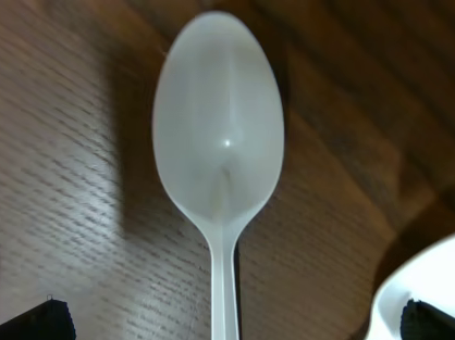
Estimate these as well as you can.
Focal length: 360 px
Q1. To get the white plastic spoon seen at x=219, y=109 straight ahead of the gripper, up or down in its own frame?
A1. Up.

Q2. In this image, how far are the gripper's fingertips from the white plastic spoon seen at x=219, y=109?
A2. Roughly 5.9 cm.

